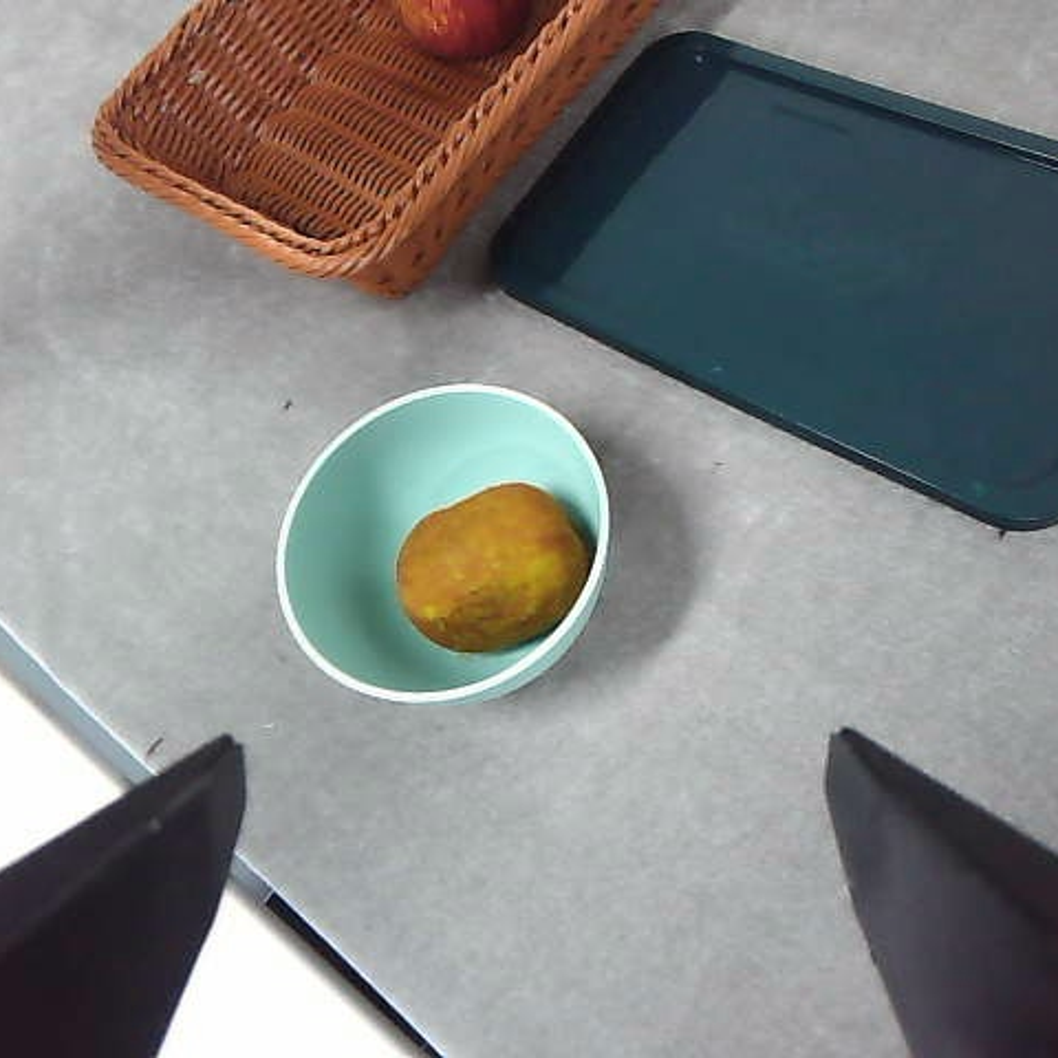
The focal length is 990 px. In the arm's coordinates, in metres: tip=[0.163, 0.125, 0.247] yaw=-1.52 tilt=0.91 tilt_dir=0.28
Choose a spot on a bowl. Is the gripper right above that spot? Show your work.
Bowl: at (446, 441)
Going straight down, the gripper lands at: (731, 955)
Error right in the image: about -0.089 m
Error up in the image: about 0.181 m
Image right, in the arm's axes = (cos(yaw), sin(yaw)) = (cos(-1.52), sin(-1.52)) = (0.051, -0.999)
Image up, in the arm's axes = (-sin(yaw), cos(yaw)) = (0.999, 0.051)
Move = error right * image right + error up * image up = -0.089 * (0.051, -0.999) + 0.181 * (0.999, 0.051) = (0.176, 0.098) m
Target = tip + move = (0.163, 0.125) + (0.176, 0.098) = (0.339, 0.223) m
Length of the move = sqrt(0.176^2 + 0.098^2) = 0.201 m
Lined up (within 0.02 m)? 0.201 >= 0.02, so no
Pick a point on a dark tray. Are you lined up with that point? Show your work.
Dark tray: at (951, 296)
Going straight down, the gripper lands at: (731, 955)
Error right in the image: about 0.106 m
Error up in the image: about 0.235 m
Image right, in the arm's axes = (cos(yaw), sin(yaw)) = (cos(-1.52), sin(-1.52)) = (0.051, -0.999)
Image up, in the arm's axes = (-sin(yaw), cos(yaw)) = (0.999, 0.051)
Move = error right * image right + error up * image up = 0.106 * (0.051, -0.999) + 0.235 * (0.999, 0.051) = (0.240, -0.094) m
Target = tip + move = (0.163, 0.125) + (0.240, -0.094) = (0.403, 0.031) m
Length of the move = sqrt(0.240^2 + (-0.094)^2) = 0.258 m
Lined up (within 0.02 m)? 0.258 >= 0.02, so no
